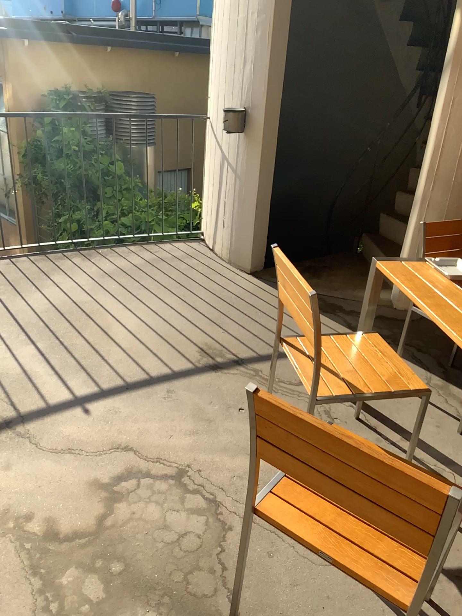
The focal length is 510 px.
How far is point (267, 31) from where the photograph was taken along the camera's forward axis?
329cm

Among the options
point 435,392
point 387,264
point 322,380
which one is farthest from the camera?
point 435,392

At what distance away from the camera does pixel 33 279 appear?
3.58m

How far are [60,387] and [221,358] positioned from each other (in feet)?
2.78

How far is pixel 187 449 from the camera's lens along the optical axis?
2133 mm

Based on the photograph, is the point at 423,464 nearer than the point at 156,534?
No

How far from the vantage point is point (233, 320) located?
3207 mm

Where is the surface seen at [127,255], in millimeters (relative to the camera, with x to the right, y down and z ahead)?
(-831, -407, 4094)

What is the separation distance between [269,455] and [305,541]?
0.27m

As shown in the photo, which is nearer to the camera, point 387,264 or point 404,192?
point 387,264

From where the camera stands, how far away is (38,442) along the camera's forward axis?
210 cm

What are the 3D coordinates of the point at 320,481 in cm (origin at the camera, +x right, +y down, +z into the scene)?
(19, 38, 111)

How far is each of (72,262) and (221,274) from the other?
1.13 m

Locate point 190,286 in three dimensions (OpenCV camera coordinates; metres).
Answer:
(-0.29, -0.14, 3.62)

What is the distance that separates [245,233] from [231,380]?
60.3 inches

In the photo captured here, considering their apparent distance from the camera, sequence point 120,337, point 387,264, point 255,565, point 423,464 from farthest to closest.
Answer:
1. point 120,337
2. point 387,264
3. point 423,464
4. point 255,565

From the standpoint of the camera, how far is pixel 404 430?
2.35 meters

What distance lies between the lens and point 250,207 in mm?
3742

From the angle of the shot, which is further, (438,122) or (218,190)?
(218,190)

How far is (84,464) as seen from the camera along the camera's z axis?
6.59 feet

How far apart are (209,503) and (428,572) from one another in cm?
96

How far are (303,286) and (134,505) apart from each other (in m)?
1.02

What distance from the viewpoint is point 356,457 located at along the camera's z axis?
3.23 ft
